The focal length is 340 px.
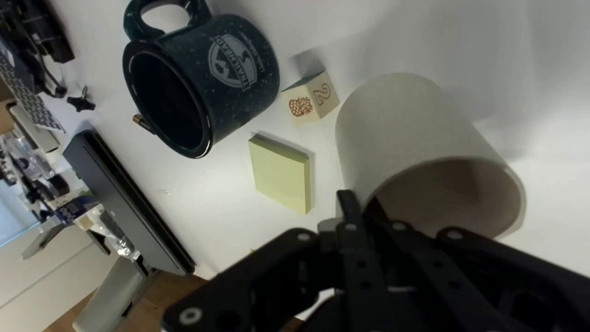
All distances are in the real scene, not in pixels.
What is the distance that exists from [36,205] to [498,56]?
8.296ft

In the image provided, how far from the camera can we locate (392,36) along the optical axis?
0.224m

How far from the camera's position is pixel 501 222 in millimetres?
162

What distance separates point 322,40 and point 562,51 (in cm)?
14.8

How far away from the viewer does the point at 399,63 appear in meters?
0.231

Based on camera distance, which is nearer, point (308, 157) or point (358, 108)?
point (358, 108)

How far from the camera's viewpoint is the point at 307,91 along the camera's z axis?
255 millimetres

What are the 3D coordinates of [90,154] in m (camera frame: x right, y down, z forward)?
(-0.445, -0.030, 0.728)

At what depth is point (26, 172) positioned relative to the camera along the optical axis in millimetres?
1592

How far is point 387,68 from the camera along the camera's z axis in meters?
0.238

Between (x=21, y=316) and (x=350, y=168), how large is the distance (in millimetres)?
4252

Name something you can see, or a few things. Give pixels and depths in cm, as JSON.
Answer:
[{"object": "wooden block", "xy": [311, 99], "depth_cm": 25.8}]

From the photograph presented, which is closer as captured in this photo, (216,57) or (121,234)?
(216,57)

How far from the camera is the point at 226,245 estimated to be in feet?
2.119

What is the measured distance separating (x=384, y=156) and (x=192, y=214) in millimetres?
566

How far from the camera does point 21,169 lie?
1607 mm

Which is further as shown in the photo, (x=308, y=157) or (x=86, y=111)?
(x=86, y=111)

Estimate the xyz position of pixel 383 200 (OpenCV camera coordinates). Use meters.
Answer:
(0.054, 0.020, 0.210)
